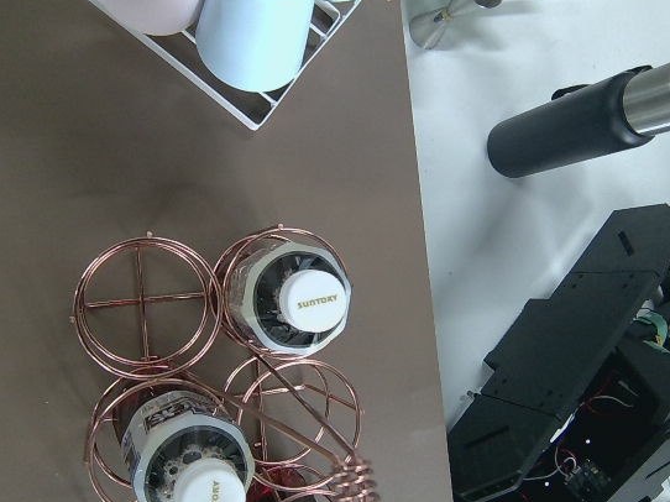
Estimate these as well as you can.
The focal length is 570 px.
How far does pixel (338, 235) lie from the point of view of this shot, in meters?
0.512 m or so.
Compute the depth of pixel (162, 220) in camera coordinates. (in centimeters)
Close to 45.8 cm.
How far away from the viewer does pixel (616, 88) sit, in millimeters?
Its depth is about 533 mm.
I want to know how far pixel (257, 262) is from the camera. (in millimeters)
Estimated at 308 mm.
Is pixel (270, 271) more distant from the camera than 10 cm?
yes
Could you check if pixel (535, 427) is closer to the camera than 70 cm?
yes
